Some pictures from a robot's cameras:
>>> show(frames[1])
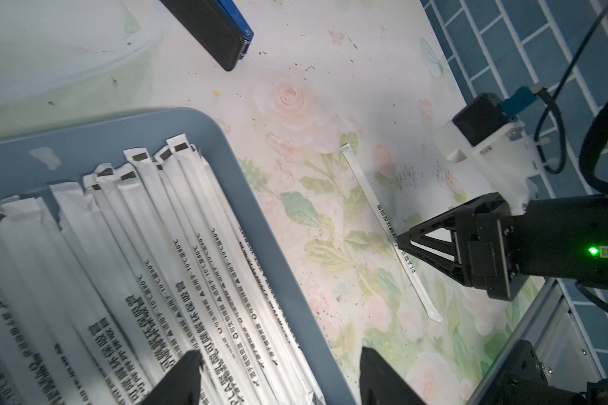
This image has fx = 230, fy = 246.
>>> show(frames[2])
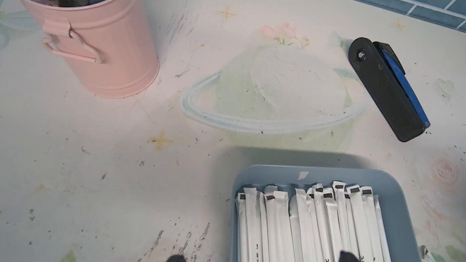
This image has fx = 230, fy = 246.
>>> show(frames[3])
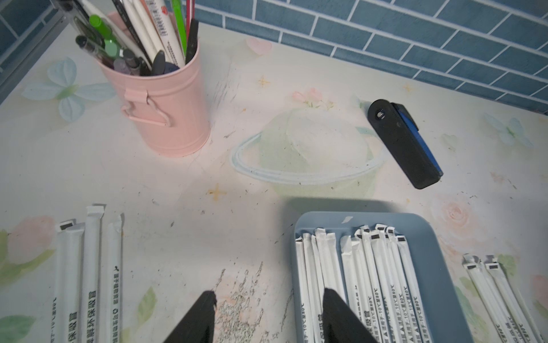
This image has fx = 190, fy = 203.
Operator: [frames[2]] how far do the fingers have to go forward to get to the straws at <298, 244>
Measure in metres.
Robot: About 0.10 meters
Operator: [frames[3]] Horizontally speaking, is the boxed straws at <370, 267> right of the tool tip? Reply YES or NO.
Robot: YES
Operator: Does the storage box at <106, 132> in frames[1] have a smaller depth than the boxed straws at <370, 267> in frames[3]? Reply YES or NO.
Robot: YES
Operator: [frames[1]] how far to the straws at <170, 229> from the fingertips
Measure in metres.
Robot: About 0.12 meters
